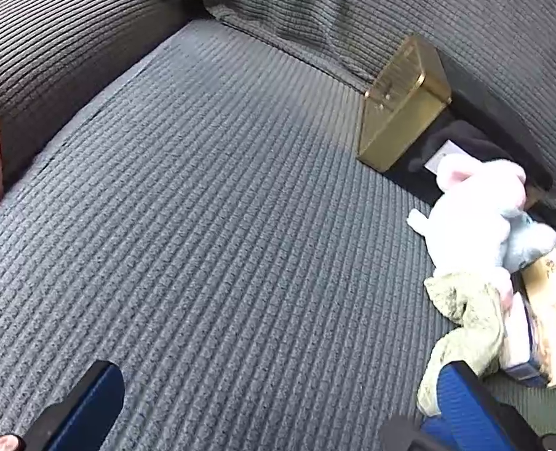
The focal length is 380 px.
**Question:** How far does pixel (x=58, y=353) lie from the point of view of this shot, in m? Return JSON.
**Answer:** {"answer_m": 0.136}

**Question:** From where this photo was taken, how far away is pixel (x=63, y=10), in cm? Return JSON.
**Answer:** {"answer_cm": 24.3}

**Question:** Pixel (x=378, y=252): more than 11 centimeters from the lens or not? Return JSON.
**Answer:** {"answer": true}

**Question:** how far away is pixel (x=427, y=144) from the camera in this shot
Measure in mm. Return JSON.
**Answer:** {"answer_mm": 271}

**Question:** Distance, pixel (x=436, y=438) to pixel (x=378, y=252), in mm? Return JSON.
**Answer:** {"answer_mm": 134}

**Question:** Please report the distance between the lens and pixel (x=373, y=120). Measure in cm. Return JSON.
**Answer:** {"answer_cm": 30.7}

